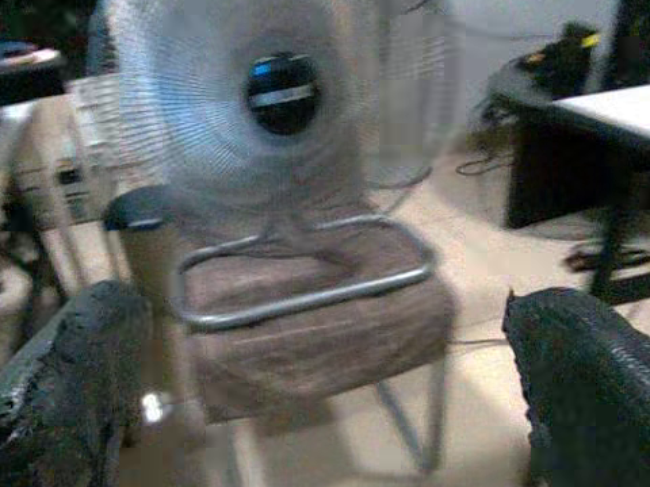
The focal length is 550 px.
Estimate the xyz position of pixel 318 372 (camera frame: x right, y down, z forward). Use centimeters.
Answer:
(-0.9, 18.0, 75.7)

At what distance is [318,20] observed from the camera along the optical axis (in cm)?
63.8

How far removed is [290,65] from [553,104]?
0.284 metres

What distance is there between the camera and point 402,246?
823 mm

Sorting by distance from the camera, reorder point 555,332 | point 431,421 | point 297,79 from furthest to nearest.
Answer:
point 431,421 > point 297,79 > point 555,332

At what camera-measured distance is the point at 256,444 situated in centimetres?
99.2

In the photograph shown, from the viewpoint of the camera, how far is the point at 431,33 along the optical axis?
26.73 inches

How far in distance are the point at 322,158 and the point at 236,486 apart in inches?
22.36

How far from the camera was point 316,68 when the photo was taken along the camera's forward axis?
649 millimetres

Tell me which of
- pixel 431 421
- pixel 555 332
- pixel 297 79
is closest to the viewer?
pixel 555 332

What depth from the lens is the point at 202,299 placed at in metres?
0.776

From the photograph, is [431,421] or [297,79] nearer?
[297,79]

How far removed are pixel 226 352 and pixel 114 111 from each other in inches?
13.24

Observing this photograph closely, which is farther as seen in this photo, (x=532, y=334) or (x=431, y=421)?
(x=431, y=421)

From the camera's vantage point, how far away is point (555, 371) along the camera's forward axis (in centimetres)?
8.4

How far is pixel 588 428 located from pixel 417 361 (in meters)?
0.737

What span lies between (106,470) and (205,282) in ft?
2.478

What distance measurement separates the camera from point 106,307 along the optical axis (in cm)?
8.0

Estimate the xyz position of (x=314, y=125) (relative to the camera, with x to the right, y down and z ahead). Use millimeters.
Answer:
(-13, -144, 678)

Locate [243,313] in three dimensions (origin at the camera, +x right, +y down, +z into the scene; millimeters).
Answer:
(-110, 94, 729)

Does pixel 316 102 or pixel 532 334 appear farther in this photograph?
pixel 316 102

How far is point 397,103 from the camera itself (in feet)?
2.322

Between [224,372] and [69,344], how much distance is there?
0.685 meters
